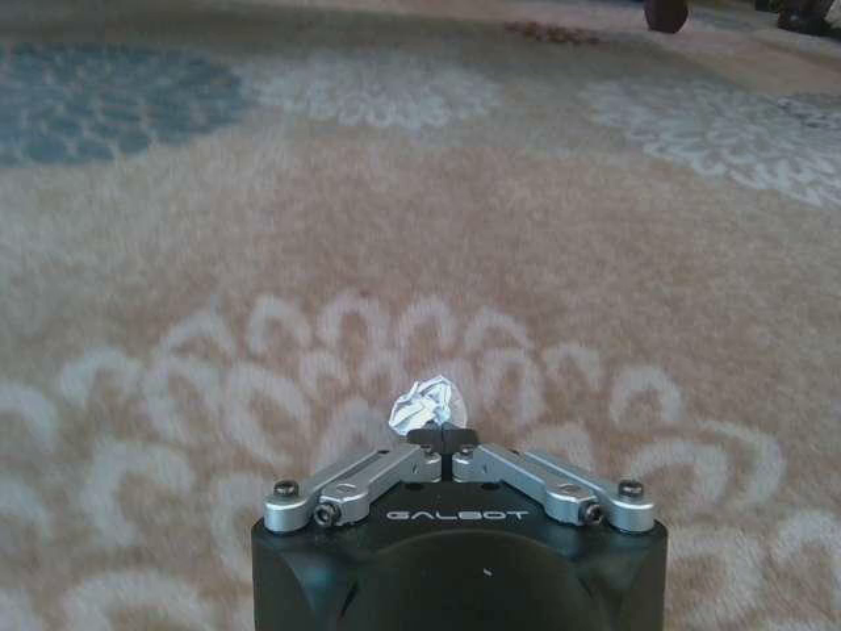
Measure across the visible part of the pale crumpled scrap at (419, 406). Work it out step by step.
Real span ≈ 3.3 cm
Edge pixels: (391, 410), (463, 400)
Span in the image = √((463 − 391)² + (410 − 400)²) = 73 px
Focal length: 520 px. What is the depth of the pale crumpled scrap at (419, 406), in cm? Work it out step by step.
Distance from the camera = focal length × real span / span in the image = 520 × 3.3 / 73 = 23.5 cm
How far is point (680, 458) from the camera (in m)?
0.24
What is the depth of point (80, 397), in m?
0.23
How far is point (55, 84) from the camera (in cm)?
53.6
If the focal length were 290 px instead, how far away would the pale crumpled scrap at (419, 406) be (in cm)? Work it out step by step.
Distance from the camera = focal length × real span / span in the image = 290 × 3.3 / 73 = 13.1 cm
